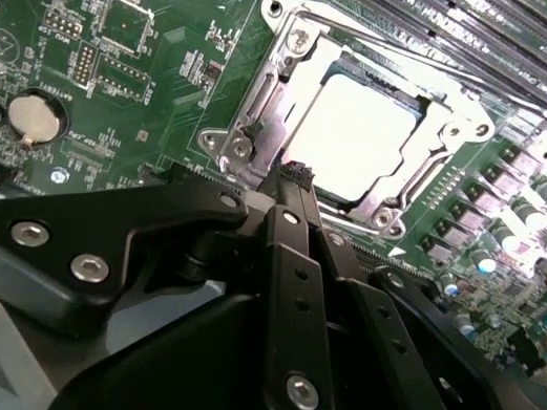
### Is the coin battery seen at x=33, y=119 in excess of 60 millimeters from the lens?
Yes.

### Is the cpu cover seen at x=266, y=104 in excess of 80 millimeters from the lens?
Yes.

### Is the surface at x=529, y=327 in excess of 100 millimeters from the lens?
Yes.

